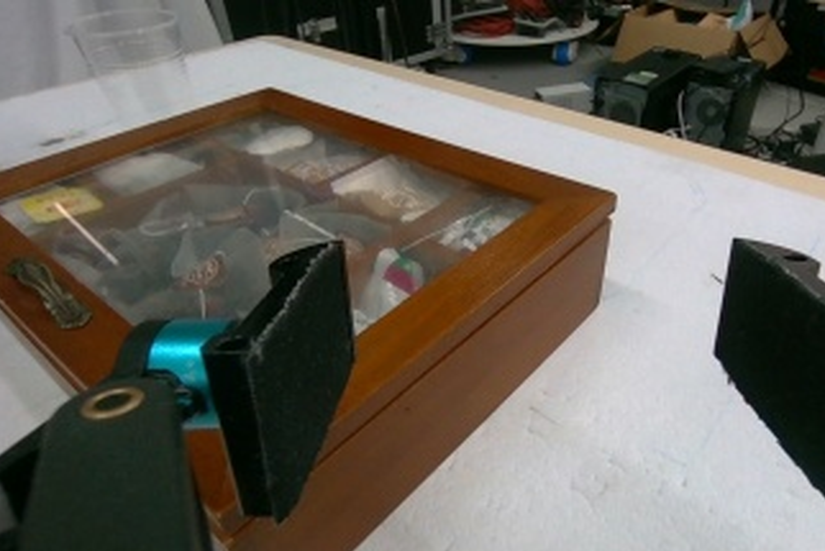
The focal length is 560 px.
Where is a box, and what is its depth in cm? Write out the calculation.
Pixel: (657, 26)
Edge pixels: (622, 32), (783, 40)
Span in pixels = sqrt((783 - 622)**2 + (40 - 32)**2) = 161 px
Real span ~ 67.1 cm
Depth = focal length * real span / span in pixels = 560 * 67.1 / 161 = 233.4 cm
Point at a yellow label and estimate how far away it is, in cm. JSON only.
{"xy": [60, 203], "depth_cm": 26.5}
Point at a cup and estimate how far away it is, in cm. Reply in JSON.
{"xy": [126, 39], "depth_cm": 35.4}
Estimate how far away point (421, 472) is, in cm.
20.4
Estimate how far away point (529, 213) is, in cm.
23.8
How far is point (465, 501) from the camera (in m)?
0.202
